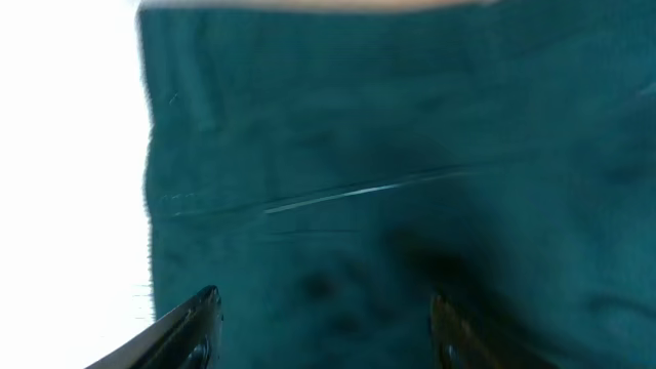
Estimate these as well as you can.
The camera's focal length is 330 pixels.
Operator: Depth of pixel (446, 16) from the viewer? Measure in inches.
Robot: Around 8.8 in.
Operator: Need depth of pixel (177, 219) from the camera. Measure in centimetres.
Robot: Looks like 20.1 cm.
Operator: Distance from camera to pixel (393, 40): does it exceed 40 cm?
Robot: no
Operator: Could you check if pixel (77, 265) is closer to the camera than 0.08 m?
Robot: no
